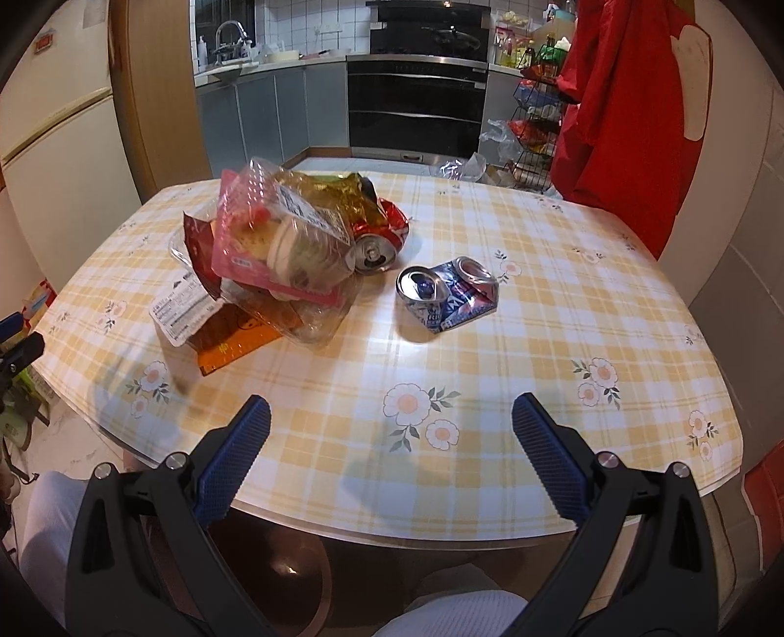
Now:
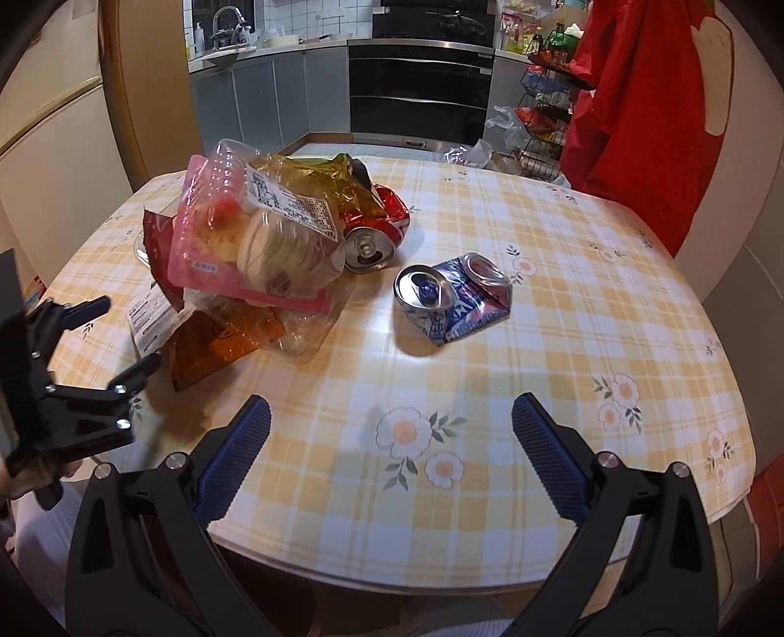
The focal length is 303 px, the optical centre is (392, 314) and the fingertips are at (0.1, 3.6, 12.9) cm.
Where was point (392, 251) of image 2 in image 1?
[394, 255]
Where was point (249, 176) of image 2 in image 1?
[278, 189]
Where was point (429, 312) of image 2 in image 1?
[426, 304]
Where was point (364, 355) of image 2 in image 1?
[371, 341]
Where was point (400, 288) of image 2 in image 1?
[401, 285]
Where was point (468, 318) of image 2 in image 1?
[460, 311]
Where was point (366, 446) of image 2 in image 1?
[375, 416]
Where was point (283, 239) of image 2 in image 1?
[309, 242]
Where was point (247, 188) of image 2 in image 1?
[278, 199]
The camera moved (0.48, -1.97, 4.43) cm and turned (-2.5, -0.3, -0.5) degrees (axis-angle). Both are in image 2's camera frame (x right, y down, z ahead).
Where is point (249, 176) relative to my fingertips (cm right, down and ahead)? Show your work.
Same point in image 1: (278, 189)
Lens distortion: too large to triangulate
Depth by eye: about 18.1 cm
Right of the camera: about -10.1 cm
Down from the camera: about -9.8 cm
From the fingertips = (right, down, depth) - fingertips = (-10.1, -9.8, 18.1) - (0.1, 3.6, 12.9) = (-10.2, -13.4, 5.2) cm
Is that point where the fingertips would close? no
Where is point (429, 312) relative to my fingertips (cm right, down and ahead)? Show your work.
Same point in image 1: (426, 304)
Lens distortion: small
Corrected for the turn = (426, 304) rotated by (2.5, 0.3, 0.5) degrees = (428, 291)
Disparity in y = 291 - 312 = -21 px
Pixels from centre = 291 - 314 = -23 px
Depth = (focal length * move down - pixels from centre * move ahead) / disparity = (303 * (-1.97) - (-23) * 4.43) / (-21) = (-596.91 - (-101.89)) / (-21) = -495.02 / (-21) = 23.6 cm
Right of the camera = (x - centre x) * depth / focal length = (429 - 392) * 23.6 / 303 = 2.9 cm
Down from the camera = (y - centre y) * depth / focal length = (312 - 314) * 23.6 / 303 = -0.2 cm
From the fingertips = (right, down, depth) - fingertips = (2.9, -0.2, 23.6) - (0.1, 3.6, 12.9) = (2.8, -3.8, 10.7) cm
Is that point where the fingertips would close? no
